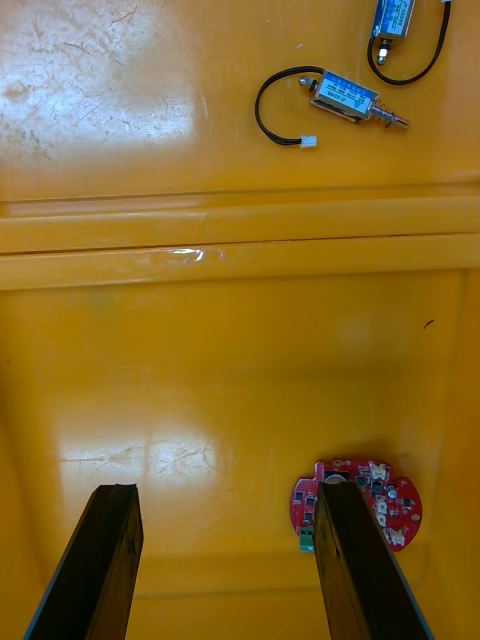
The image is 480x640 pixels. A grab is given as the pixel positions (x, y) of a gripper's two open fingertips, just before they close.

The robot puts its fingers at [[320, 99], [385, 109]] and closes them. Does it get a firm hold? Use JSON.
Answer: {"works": false, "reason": "too_narrow"}

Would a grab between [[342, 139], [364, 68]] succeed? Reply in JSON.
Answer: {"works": true}

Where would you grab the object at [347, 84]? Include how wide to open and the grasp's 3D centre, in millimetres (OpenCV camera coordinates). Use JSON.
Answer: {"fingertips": [[347, 142], [376, 74]], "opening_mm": 35, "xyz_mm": [69, -106, 205]}

